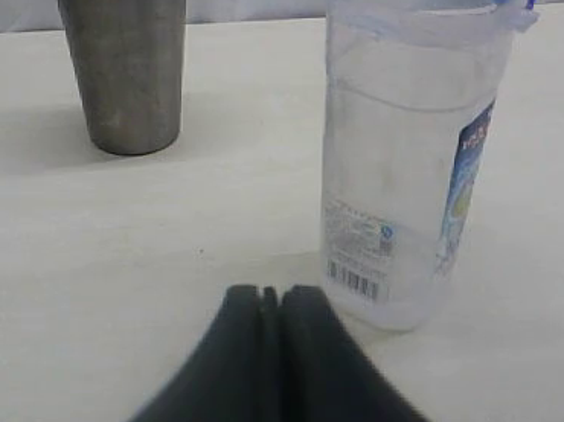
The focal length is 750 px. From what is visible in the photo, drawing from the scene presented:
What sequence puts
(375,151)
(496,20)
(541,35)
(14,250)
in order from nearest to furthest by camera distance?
1. (496,20)
2. (375,151)
3. (14,250)
4. (541,35)

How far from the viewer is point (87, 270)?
0.402 meters

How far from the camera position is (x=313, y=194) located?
463mm

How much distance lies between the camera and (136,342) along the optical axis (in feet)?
1.188

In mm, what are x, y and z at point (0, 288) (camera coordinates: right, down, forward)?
(-144, 40, 390)

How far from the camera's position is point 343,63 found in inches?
11.18

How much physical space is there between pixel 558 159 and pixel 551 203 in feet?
0.179

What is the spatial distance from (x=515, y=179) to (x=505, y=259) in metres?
0.086

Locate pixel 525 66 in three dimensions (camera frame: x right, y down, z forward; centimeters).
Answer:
(20.2, -12.1, 62.0)

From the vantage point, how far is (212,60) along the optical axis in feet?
2.022

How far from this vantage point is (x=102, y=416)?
1.073 ft

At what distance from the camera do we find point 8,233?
16.74 inches

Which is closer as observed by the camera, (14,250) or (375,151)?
(375,151)

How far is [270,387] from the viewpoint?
0.304 ft

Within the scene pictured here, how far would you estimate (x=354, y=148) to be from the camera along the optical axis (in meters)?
0.306

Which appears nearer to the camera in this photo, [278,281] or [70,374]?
[70,374]

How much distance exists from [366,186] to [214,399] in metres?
0.241

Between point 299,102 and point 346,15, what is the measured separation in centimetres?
29.3

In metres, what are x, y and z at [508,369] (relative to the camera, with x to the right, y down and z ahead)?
(0.105, 0.074, 0.354)

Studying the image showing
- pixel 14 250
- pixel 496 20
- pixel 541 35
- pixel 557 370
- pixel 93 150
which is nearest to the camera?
pixel 496 20

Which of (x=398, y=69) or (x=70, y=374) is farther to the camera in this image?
(x=70, y=374)

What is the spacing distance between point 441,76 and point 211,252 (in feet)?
0.622

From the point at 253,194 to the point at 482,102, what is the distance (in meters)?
0.206
